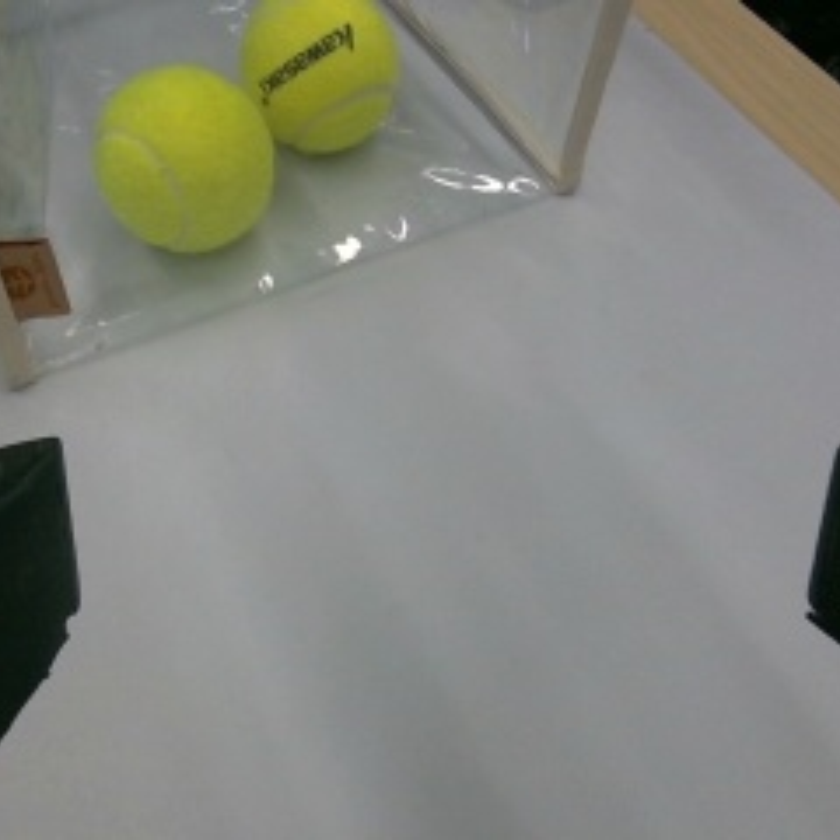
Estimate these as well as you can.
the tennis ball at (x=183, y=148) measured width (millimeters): 62
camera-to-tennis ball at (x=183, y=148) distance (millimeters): 263
